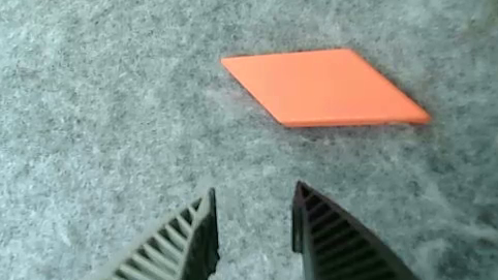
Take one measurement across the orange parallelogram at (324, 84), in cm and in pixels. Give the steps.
Actual size ≈ 2.5 cm
Opposite edges: (323, 50), (326, 126)
Size in pixels = √((326 - 323)² + (126 - 50)²) = 76 px
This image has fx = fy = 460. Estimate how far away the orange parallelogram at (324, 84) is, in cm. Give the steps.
Distance from the camera = focal length · actual size / size in pixels = 460 · 2.5 / 76 = 15.1 cm
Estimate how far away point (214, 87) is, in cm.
17.1
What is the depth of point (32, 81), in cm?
20.0
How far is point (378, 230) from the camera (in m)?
0.14
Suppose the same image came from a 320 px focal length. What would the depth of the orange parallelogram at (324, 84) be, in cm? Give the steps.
Distance from the camera = focal length · actual size / size in pixels = 320 · 2.5 / 76 = 10.5 cm
